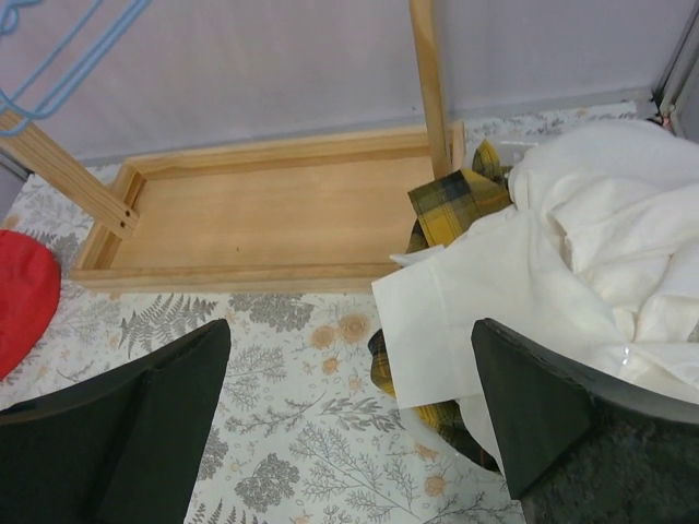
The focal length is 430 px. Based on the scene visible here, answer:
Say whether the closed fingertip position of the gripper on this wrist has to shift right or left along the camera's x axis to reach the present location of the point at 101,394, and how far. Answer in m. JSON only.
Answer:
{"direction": "left", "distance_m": 0.046}

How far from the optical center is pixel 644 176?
0.330 m

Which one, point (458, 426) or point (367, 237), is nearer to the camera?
point (458, 426)

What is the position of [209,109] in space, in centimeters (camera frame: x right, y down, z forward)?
(-24.5, -26.7, 72.2)

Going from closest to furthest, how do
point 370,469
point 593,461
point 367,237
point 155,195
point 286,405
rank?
point 593,461
point 370,469
point 286,405
point 367,237
point 155,195

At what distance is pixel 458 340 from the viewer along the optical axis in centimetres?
31.5

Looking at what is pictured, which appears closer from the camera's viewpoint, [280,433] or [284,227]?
[280,433]

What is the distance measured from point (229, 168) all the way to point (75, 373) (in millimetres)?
382

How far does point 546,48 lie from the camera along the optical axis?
579mm

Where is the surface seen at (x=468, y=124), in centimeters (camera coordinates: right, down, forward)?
(17.5, -21.7, 65.0)

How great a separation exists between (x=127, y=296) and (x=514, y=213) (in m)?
0.577

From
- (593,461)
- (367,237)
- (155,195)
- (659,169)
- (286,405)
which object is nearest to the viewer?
(593,461)

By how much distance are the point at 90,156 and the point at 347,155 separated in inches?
22.02

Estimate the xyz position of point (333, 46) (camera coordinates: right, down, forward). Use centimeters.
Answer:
(-2.8, -31.3, 60.2)

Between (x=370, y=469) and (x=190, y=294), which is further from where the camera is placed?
(x=190, y=294)

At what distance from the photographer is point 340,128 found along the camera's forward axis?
724 mm

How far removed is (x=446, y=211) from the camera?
40.7 cm

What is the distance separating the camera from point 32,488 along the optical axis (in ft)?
0.198

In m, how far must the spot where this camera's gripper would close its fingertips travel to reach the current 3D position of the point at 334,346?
0.386

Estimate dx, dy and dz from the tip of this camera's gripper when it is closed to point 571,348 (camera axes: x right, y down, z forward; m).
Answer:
(0.138, 0.033, 0.117)

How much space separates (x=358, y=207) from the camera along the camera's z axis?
0.614 m

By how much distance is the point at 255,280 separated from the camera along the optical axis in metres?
0.553

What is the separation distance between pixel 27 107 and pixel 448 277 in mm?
828

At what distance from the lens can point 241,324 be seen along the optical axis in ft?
1.883

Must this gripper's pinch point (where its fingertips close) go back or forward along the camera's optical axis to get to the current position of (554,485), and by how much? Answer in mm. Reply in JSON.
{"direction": "back", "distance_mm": 61}

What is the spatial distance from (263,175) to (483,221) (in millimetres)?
461

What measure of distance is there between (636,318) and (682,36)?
0.499m
